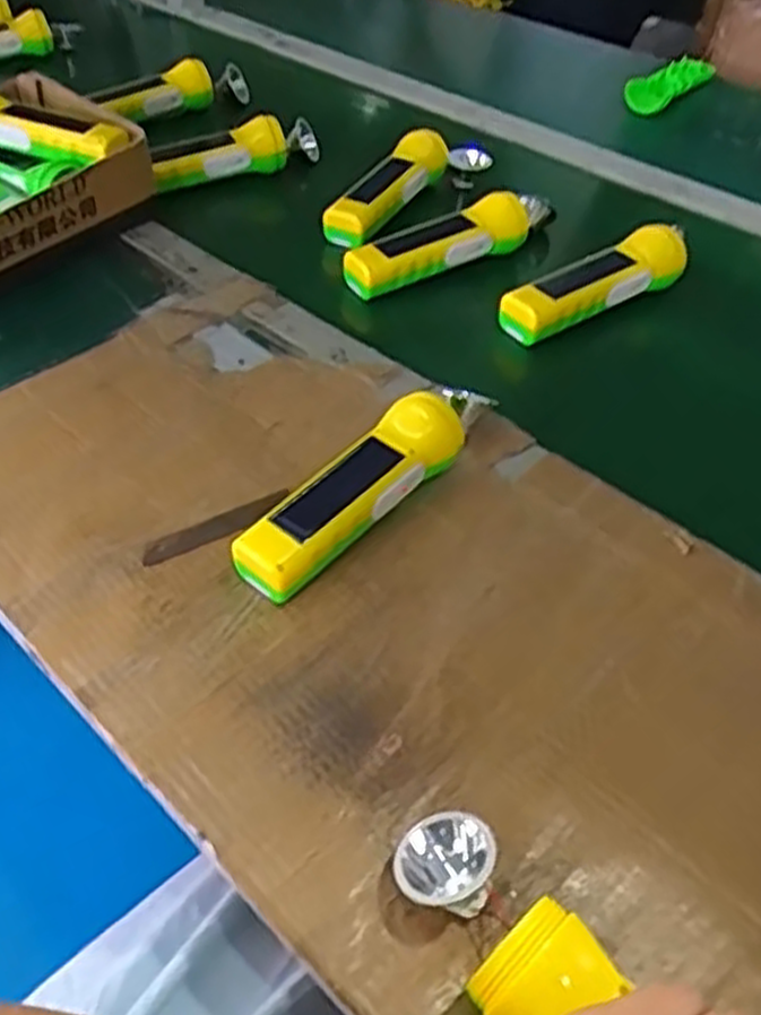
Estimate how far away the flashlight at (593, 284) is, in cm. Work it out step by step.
Endpoints: (503, 330), (685, 241)
Physical span ≈ 16.6 cm
Apparent span = √((685 − 503)² + (330 − 241)²) = 203 px
Focal length ≈ 880 px
Depth = focal length × physical span ÷ apparent span = 880 × 16.6 ÷ 203 = 72.0 cm
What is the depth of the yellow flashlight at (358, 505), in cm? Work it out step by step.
Endpoints: (247, 583), (454, 407)
Physical span ≈ 16.5 cm
Apparent span = √((454 − 247)² + (583 − 407)²) = 272 px
Depth = focal length × physical span ÷ apparent span = 880 × 16.5 ÷ 272 = 53.4 cm
